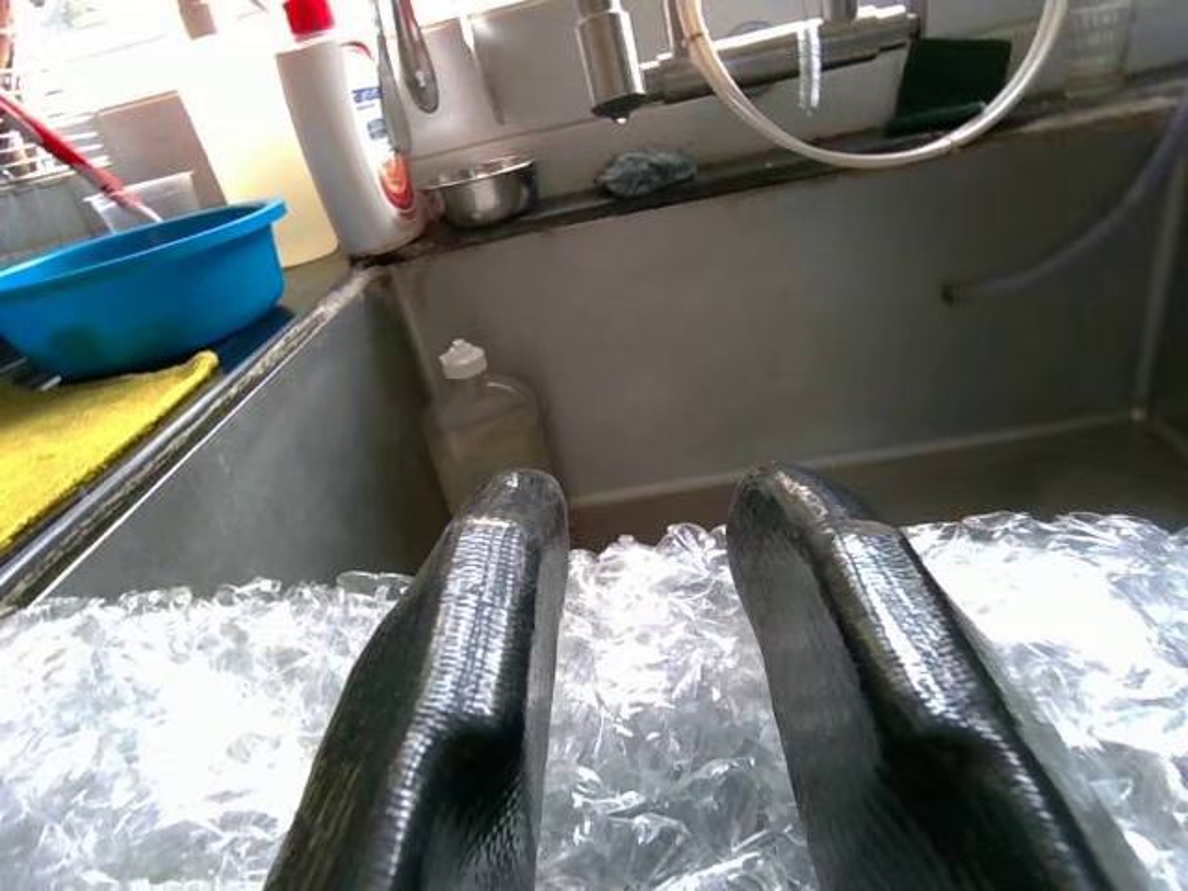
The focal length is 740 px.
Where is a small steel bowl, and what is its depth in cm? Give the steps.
Pixel: (489, 193)
Edges: (443, 207), (535, 179)
Size in pixels = sqrt((535 - 443)**2 + (207 - 179)**2) = 96 px
Physical size ~ 6.7 cm
Depth = focal length * physical size / size in pixels = 740 * 6.7 / 96 = 51.6 cm
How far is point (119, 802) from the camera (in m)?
0.098
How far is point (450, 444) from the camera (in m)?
0.504
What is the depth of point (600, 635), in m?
0.110
